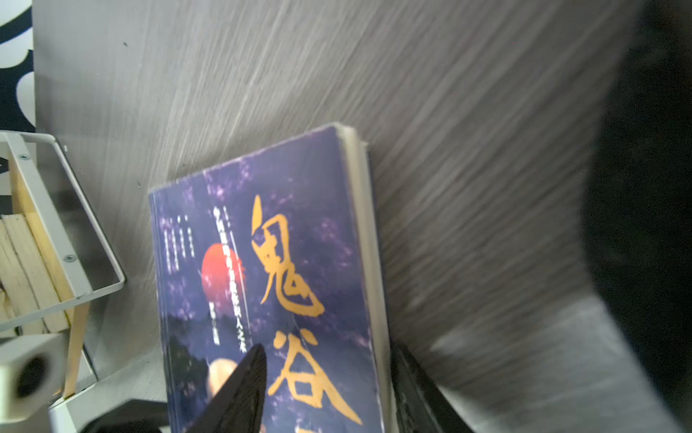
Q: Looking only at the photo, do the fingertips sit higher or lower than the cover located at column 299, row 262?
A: lower
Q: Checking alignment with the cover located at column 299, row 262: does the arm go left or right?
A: left
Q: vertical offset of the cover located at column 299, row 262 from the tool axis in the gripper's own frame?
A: up by 0.037 m
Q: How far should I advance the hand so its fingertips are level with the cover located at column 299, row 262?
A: ~0.007 m
